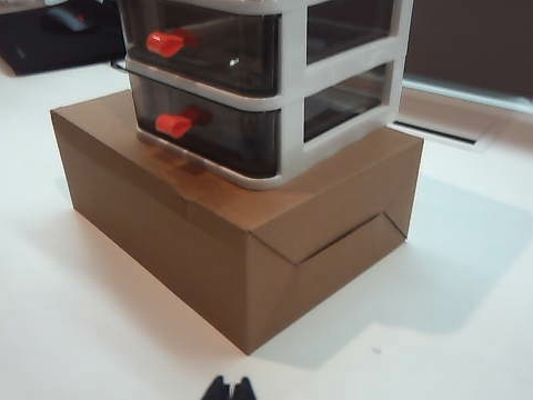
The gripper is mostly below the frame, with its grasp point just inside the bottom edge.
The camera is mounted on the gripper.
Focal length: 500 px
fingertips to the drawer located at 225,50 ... 21.9 centimeters
